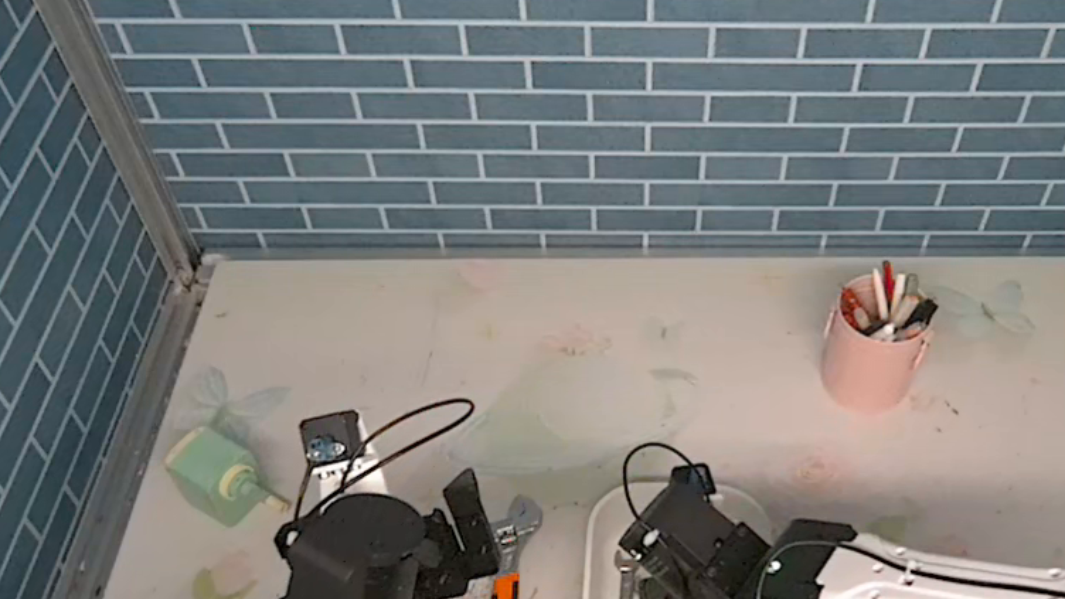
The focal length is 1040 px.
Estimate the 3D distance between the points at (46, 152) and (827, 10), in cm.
76.3
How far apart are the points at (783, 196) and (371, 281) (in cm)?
49.0
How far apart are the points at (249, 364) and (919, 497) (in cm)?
71.7
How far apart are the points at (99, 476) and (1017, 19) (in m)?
1.048
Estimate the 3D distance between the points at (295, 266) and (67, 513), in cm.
35.9
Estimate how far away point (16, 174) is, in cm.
94.3
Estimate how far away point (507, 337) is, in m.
1.155
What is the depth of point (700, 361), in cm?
113.1
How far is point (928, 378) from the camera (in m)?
1.116
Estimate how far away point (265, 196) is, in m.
1.206
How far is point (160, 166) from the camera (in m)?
1.166
